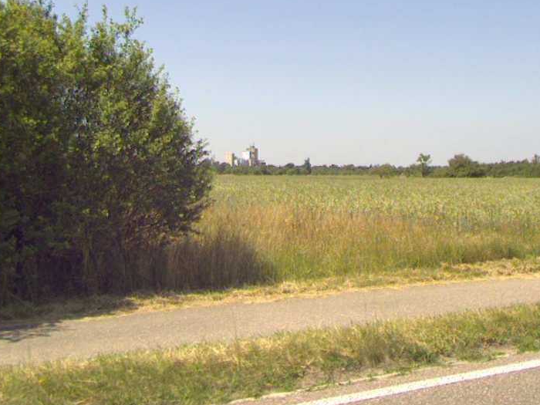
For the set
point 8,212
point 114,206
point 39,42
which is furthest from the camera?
point 114,206

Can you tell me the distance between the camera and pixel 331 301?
35.7ft

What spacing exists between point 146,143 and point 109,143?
2.26ft

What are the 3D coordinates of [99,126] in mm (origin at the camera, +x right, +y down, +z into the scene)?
(-2555, -1101, 11167)

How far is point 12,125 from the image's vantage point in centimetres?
1121

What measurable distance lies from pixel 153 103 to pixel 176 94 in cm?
51

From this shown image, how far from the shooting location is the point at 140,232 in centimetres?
1180

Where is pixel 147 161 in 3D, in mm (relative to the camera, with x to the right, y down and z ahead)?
(-1959, -628, 11976)

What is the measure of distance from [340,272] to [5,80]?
20.7 ft

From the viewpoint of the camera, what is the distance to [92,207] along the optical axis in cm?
1127

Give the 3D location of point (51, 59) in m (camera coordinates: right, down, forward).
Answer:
(-3.69, -2.32, 12.48)

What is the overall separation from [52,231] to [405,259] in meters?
7.01

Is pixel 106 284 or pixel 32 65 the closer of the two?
pixel 32 65

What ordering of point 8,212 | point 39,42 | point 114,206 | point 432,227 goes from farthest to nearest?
point 432,227 → point 114,206 → point 39,42 → point 8,212

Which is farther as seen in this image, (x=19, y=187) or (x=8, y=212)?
(x=19, y=187)

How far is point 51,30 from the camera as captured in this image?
12148 mm

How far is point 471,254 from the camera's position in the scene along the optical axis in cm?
1568

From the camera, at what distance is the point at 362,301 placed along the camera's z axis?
35.8ft

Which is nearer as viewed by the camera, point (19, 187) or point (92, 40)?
point (19, 187)

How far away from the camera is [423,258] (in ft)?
49.0

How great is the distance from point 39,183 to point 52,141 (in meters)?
0.61

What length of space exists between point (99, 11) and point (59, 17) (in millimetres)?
1353

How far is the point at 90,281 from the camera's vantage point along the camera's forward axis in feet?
37.4
